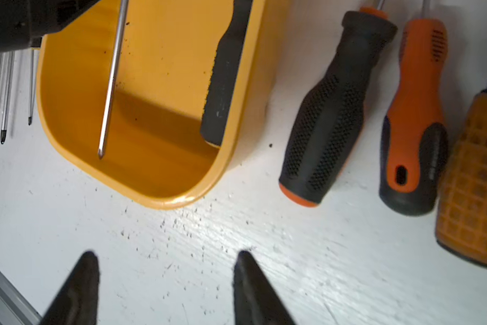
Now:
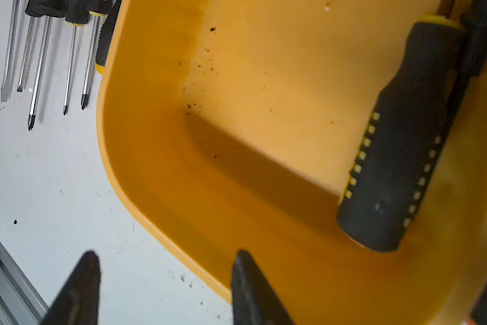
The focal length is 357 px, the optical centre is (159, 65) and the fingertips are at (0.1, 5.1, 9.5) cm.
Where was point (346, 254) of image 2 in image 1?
[208, 162]
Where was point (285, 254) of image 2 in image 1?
[179, 173]
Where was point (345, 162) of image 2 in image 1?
[204, 93]
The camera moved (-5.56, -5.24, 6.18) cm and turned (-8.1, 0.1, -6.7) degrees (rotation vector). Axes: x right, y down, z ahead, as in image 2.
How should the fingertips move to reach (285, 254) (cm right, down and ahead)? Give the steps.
Same point in image 1: (179, 173)
Lens distortion: small
Without the rotation = (179, 173) rotated by (8.1, -0.1, 6.7) degrees = (168, 121)
Parallax in y = 121 - 254 = -133 px
Pixels from centre = 121 - 65 = 56 px
Depth = (focal length * move down - pixels from centre * move ahead) / parallax = (357 * (-5.24) - 56 * 6.18) / (-133) = (-1870.68 - 346.08) / (-133) = -2216.76 / (-133) = 16.7 cm
Right of the camera: about 5.9 cm
Down from the camera: about 8.3 cm
Offset = (right, down, depth) - fingertips = (5.9, 8.3, 16.7) - (0.1, 5.1, 9.5) = (5.8, 3.2, 7.2) cm
Would the fingertips close on that exact spot? no
